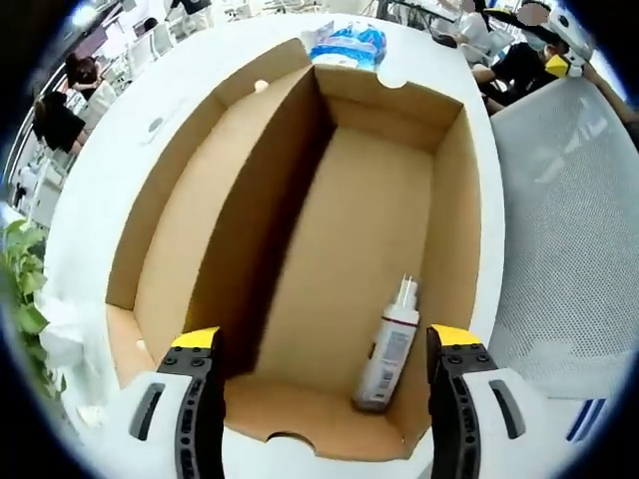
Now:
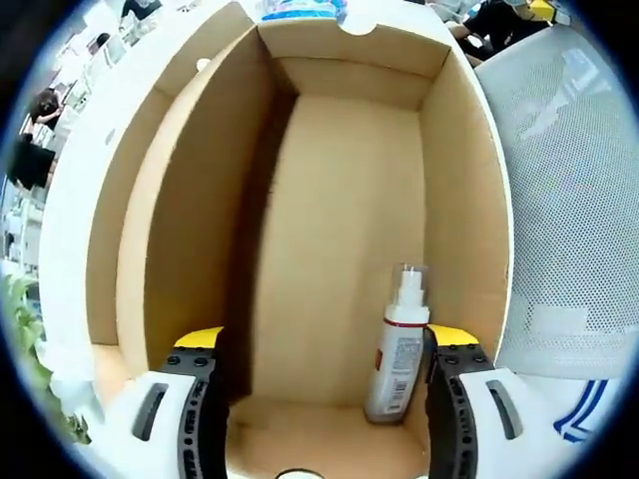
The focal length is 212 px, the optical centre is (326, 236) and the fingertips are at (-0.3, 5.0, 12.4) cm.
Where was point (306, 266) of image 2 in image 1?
[324, 268]
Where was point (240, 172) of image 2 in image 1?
[283, 183]
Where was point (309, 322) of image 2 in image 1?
[318, 314]
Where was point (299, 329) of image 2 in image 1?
[309, 319]
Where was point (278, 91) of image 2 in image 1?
[320, 120]
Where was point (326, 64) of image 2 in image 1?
[363, 106]
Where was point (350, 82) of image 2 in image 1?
[381, 123]
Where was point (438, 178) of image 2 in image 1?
[440, 212]
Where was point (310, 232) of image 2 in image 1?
[332, 240]
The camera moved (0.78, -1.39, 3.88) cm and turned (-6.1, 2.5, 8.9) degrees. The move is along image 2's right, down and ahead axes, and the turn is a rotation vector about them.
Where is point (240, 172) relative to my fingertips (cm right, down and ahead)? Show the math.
In image 1: (283, 183)
Lens distortion: too large to triangulate
Estimated depth ≈ 14.4 cm
Right of the camera ≈ -6.5 cm
Down from the camera ≈ -4.8 cm
Offset = (right, down, depth) - fingertips = (-6.5, -4.8, 14.4) - (-0.3, 5.0, 12.4) = (-6.2, -9.8, 2.0) cm
Between the fingers? no
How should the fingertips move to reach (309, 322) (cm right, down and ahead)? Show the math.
In image 1: (318, 314)
Lens distortion: small
With the camera's turn undone = (318, 314) rotated by (6.1, -2.5, -8.9) degrees = (319, 290)
Disparity in y = 290 - 322 = -32 px
Pixels from centre = 290 - 236 = 54 px
Depth = (focal length * move down - pixels from centre * move ahead) / disparity = (212 * (-1.39) - 54 * 3.88) / (-32) = (-294.68 - 209.52) / (-32) = -504.2 / (-32) = 15.8 cm
Right of the camera ≈ -1.4 cm
Down from the camera ≈ 6.9 cm
Offset = (right, down, depth) - fingertips = (-1.4, 6.9, 15.8) - (-0.3, 5.0, 12.4) = (-1.1, 1.9, 3.4) cm
Between the fingers? no
